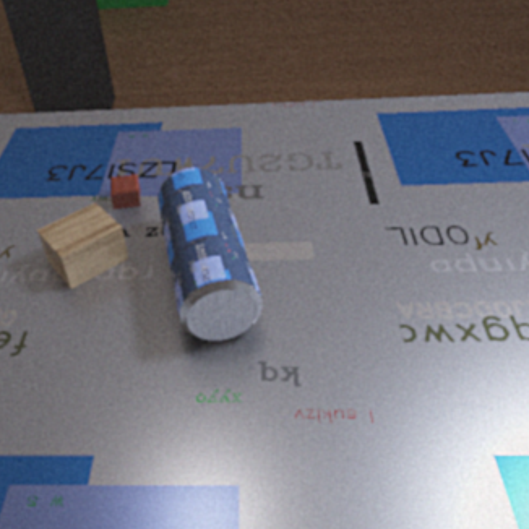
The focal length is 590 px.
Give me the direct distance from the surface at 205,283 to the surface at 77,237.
approximately 0.12 m
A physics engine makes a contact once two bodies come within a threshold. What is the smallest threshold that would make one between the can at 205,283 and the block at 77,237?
approximately 0.03 m
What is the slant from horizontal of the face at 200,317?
approximately 90 degrees
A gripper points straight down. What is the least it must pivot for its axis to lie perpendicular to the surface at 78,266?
approximately 90 degrees
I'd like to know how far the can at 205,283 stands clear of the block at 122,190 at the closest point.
approximately 0.03 m
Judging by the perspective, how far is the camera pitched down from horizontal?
approximately 43 degrees
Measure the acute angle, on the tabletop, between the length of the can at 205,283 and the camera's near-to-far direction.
approximately 13 degrees
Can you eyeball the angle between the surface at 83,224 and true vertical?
approximately 90 degrees
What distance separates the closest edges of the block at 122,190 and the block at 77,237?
approximately 0.03 m
